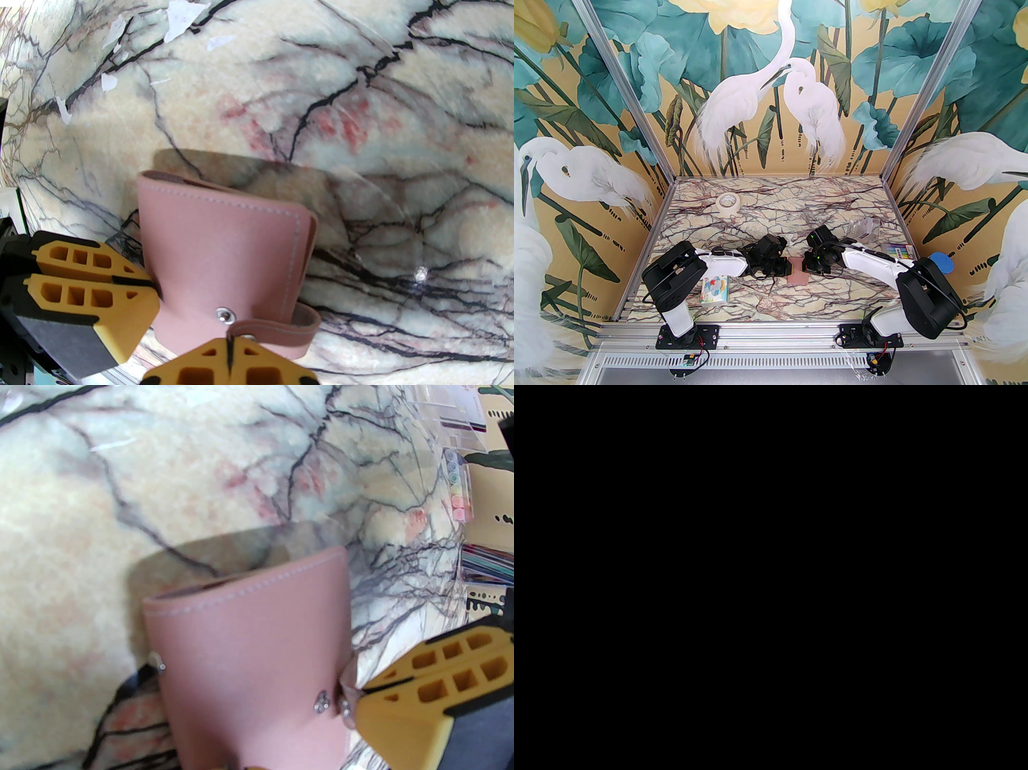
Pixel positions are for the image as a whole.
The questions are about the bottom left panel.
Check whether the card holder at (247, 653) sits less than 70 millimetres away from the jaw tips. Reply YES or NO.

YES

